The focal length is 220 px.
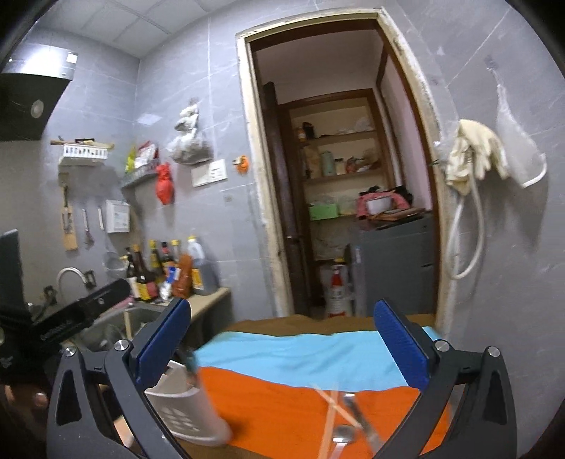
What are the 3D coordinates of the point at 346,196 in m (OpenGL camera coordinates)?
(0.644, 0.382, -2.026)

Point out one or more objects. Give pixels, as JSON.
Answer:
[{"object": "holder", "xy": [187, 410]}, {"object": "metal spoon", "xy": [341, 436]}]

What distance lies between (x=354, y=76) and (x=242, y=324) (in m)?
2.315

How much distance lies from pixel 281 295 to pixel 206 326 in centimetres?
46.2

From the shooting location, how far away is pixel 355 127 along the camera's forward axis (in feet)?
5.929

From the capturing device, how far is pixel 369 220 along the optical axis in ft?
4.462

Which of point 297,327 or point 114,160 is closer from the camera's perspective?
point 297,327

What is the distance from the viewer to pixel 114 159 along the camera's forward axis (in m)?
0.876

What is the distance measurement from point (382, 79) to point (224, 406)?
85.94 inches

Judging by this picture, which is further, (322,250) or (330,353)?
(322,250)

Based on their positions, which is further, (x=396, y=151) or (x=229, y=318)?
(x=396, y=151)

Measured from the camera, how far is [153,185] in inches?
38.66

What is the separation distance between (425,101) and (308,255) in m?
1.676

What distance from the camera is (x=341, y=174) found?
6.386 ft

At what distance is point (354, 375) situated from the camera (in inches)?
12.18

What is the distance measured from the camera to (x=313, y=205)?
195.8 cm

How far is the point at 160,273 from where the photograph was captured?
0.933 meters

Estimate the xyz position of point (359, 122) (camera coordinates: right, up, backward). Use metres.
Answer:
(0.763, 1.097, -1.798)
